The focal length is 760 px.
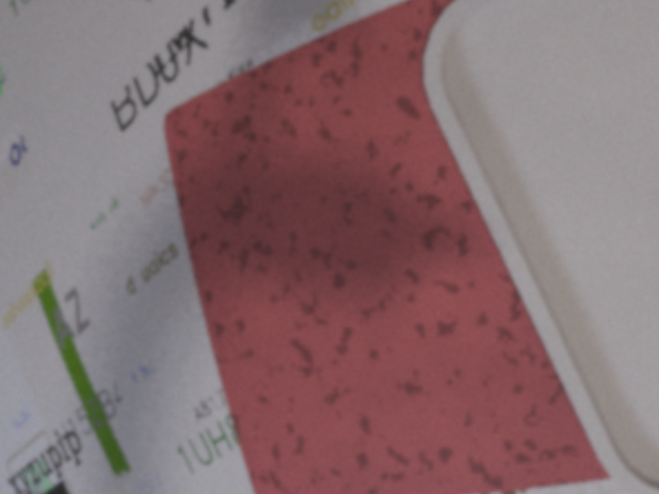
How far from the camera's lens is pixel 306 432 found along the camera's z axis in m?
0.371

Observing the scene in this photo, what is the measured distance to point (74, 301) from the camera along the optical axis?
1.533 ft

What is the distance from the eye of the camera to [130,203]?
0.429m

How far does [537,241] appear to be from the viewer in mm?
294
